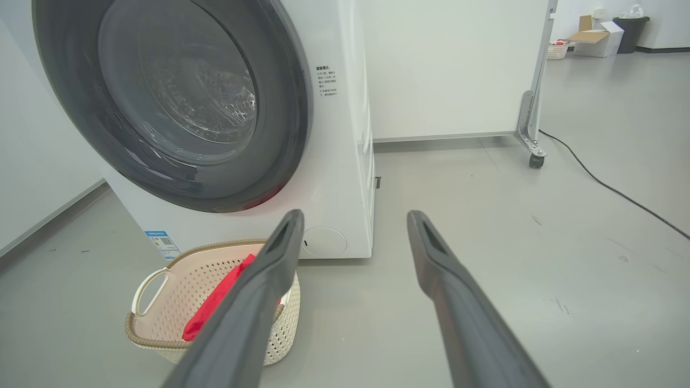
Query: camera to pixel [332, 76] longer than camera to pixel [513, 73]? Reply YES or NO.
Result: NO
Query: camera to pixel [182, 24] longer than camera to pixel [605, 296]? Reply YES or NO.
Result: NO
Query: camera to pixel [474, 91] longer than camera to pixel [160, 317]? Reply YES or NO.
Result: YES
